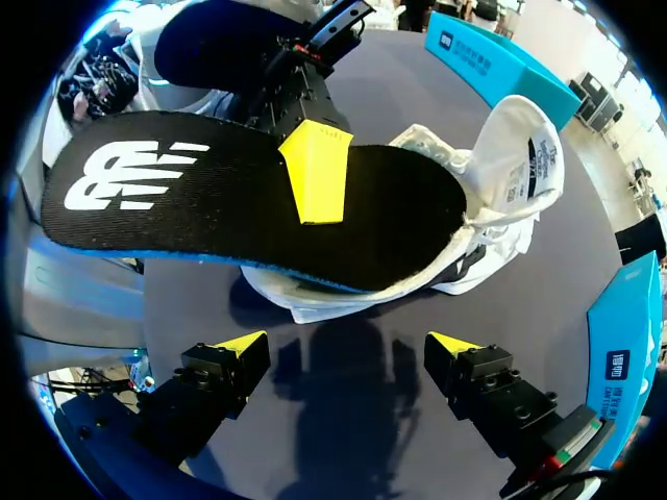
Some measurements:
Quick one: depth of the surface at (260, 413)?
16.5 cm
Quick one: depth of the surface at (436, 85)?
31.3 cm
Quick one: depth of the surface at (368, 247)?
9.1 cm
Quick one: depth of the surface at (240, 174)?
6.5 cm
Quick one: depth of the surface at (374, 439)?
15.8 cm
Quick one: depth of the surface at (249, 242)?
6.5 cm
